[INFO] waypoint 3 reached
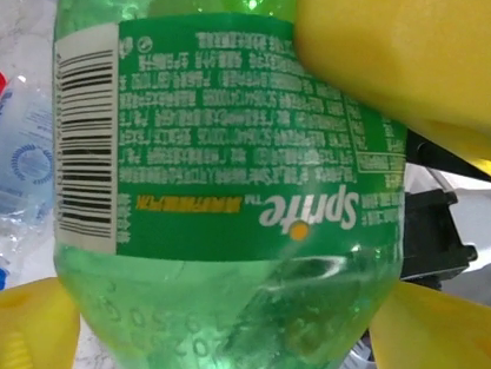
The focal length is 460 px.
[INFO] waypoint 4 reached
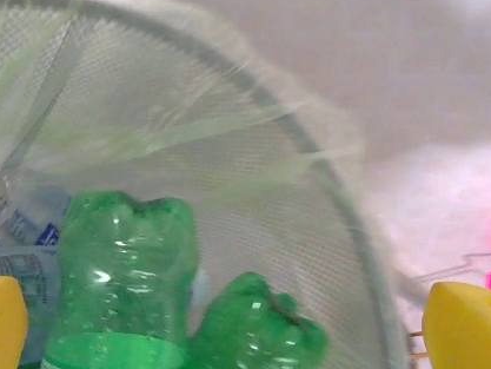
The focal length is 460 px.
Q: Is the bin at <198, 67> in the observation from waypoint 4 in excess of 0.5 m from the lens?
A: No
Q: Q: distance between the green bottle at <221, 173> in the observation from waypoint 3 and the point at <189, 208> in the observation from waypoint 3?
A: About 0.006 m.
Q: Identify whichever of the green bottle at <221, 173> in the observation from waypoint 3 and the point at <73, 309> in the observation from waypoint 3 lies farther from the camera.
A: The point at <73, 309> in the observation from waypoint 3.
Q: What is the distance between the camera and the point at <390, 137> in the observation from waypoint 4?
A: Approximately 0.486 m.
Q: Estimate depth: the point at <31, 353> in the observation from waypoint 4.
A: 0.202 m or so.
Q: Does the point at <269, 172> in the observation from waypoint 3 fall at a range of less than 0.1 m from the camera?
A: Yes
